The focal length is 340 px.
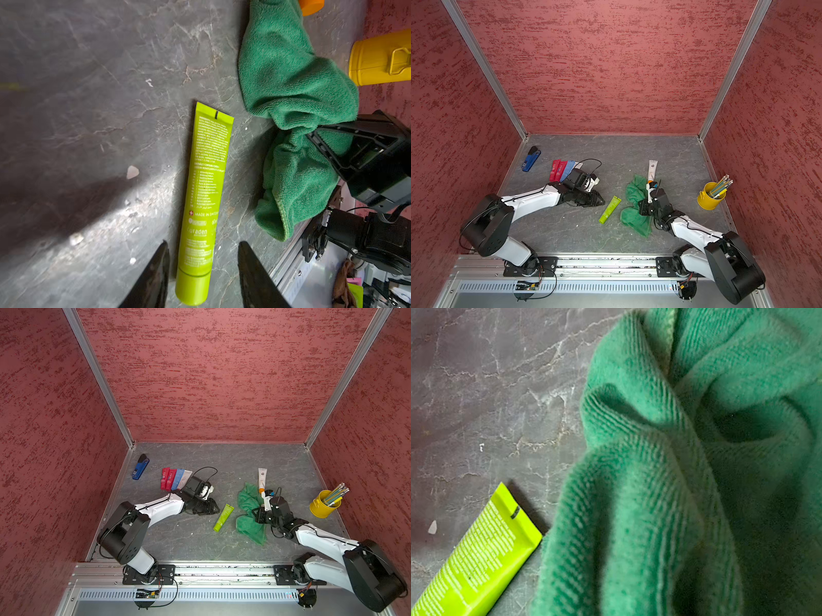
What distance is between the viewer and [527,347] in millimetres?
229

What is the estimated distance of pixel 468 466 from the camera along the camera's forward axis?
9.14 inches

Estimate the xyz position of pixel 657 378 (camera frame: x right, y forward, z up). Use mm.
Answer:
(15, 114, 26)

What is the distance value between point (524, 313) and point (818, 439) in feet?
0.669

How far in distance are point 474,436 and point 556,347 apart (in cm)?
7.8

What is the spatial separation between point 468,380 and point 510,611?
155 mm

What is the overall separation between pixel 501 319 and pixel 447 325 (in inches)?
2.71

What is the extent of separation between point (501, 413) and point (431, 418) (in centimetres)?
7.8

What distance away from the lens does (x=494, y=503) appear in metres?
0.197

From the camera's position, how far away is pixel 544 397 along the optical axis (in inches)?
8.16

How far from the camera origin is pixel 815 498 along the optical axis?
0.327ft

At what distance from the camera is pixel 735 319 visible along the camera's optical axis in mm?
126

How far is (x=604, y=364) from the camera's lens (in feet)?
0.422

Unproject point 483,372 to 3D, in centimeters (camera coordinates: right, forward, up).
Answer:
(-8.8, 25.0, 5.6)

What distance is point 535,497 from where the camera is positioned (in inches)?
7.49

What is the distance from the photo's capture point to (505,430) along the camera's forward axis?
22.0 centimetres

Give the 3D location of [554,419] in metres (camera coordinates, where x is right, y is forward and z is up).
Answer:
(-0.033, 0.198, 0.021)

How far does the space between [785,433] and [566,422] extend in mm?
118
